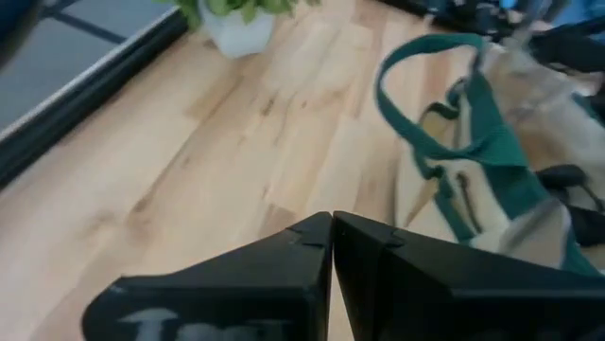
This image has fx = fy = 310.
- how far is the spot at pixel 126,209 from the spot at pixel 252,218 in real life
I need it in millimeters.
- 103 millimeters
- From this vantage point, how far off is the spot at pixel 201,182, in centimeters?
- 27.8 centimeters
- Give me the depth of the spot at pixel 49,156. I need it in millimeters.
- 261 millimeters
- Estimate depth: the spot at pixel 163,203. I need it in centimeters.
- 26.0 centimeters
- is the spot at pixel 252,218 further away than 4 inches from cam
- Yep
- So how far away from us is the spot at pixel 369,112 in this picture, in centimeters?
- 37.8 centimeters
